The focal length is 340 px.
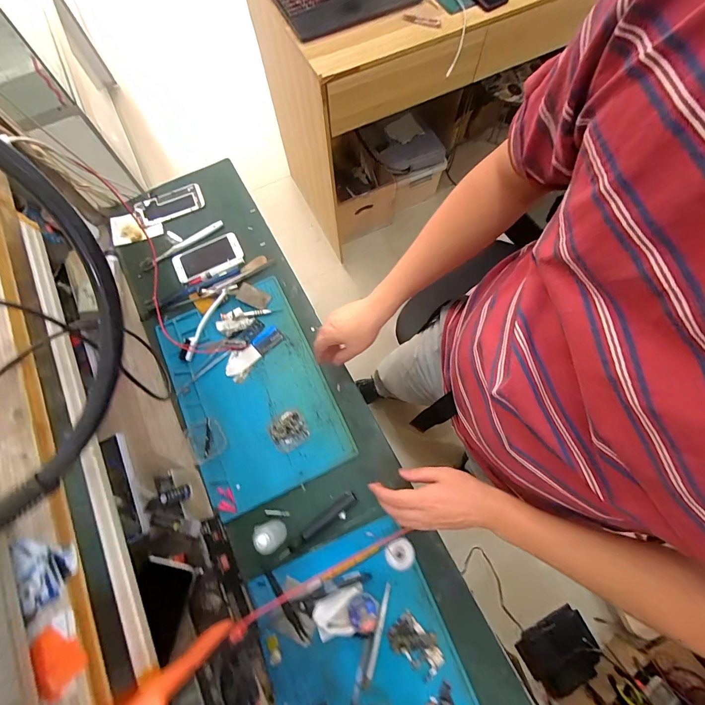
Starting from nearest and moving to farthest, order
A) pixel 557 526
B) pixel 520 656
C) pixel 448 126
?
pixel 557 526
pixel 520 656
pixel 448 126

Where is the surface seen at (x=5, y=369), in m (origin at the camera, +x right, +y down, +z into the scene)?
(-0.319, 0.015, 0.316)

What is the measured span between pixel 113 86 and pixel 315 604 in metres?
2.551

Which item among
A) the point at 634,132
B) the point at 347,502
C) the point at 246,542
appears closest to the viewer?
the point at 634,132

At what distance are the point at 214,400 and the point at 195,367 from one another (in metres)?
0.071

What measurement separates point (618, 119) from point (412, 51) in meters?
0.896

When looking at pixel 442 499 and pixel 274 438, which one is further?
pixel 274 438

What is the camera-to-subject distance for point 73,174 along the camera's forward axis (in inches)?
22.86

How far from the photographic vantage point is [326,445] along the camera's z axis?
572 mm

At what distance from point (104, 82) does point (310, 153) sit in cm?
136.2

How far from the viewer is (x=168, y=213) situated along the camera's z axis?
731 mm

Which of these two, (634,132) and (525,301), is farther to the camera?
(525,301)

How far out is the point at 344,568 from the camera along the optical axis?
502 mm

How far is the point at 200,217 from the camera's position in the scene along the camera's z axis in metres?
0.723

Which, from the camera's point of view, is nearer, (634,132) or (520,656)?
(634,132)

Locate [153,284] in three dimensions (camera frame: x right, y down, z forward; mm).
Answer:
(-390, -134, 673)

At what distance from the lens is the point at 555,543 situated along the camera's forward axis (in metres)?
0.368

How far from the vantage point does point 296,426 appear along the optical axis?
1.892ft

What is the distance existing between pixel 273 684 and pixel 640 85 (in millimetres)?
728

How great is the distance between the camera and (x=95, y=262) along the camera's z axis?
10.33 inches

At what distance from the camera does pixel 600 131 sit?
217mm

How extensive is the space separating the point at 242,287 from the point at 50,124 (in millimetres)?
948

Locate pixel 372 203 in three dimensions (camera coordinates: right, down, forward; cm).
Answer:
(8.1, -61.3, 141.6)
